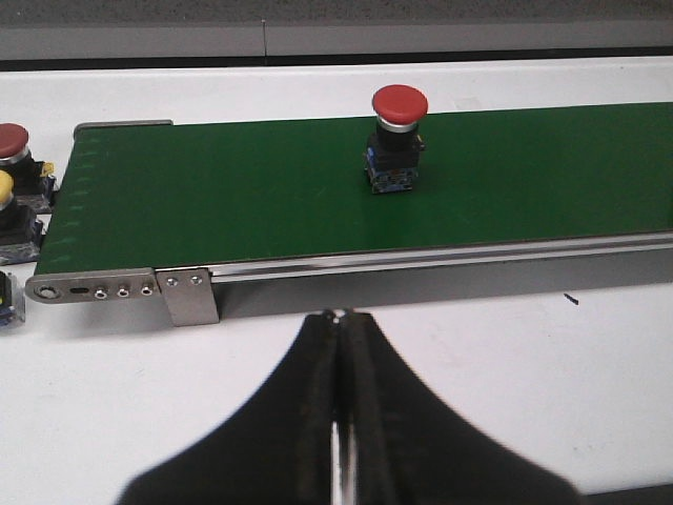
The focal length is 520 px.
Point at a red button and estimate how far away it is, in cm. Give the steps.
Position in the image: (399, 105)
Endpoints: (372, 106), (428, 106)
Apparent span = 428 − 372 = 56 px
Physical span ≈ 3.8 cm
Depth = focal length × physical span ÷ apparent span = 520 × 3.8 ÷ 56 = 35.3 cm
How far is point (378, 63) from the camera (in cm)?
64.8
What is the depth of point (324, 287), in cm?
42.8
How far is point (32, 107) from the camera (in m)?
0.554
